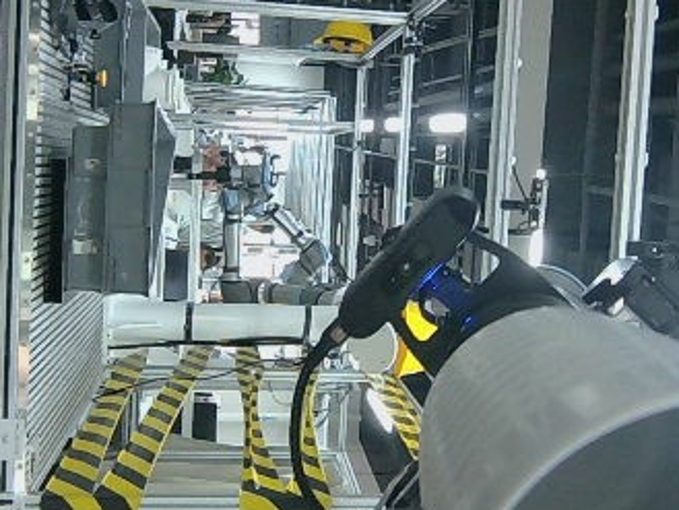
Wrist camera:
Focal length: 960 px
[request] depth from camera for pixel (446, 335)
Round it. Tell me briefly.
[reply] 18 inches, roughly.
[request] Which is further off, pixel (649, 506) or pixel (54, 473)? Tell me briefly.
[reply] Pixel (54, 473) sits farther back.
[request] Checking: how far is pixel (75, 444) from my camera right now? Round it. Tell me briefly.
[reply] It's roughly 86 inches from the lens.
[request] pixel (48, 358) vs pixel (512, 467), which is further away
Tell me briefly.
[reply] My answer is pixel (48, 358).
